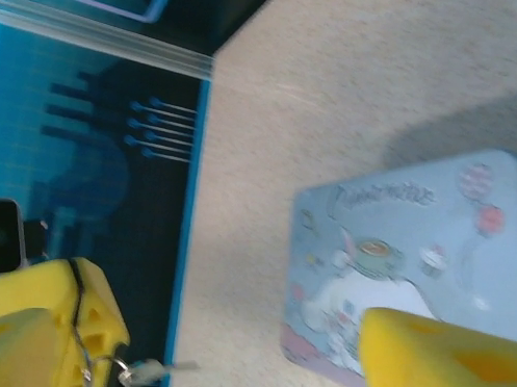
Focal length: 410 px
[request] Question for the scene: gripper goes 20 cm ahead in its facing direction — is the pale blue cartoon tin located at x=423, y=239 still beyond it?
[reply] No.
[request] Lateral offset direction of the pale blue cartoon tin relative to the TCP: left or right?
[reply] right
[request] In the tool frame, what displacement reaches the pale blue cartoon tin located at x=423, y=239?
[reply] Right 11.4 cm, down 5.0 cm, forward 10.6 cm.
